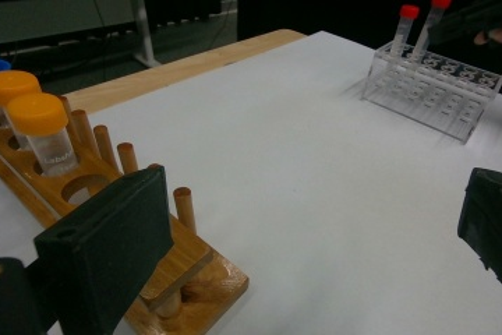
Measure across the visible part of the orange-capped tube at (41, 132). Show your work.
True size ~ 4.1 cm
Edges: (32, 94), (52, 174)
Apparent size = sqrt((52 - 32)**2 + (174 - 94)**2) = 82 px
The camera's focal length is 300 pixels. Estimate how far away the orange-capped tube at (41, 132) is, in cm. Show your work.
Depth = focal length * true size / apparent size = 300 * 4.1 / 82 = 15.0 cm
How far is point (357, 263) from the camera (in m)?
0.239
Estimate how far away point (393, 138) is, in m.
0.380
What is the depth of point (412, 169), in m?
0.337
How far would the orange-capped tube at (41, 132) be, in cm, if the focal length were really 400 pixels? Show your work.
Depth = focal length * true size / apparent size = 400 * 4.1 / 82 = 20.0 cm
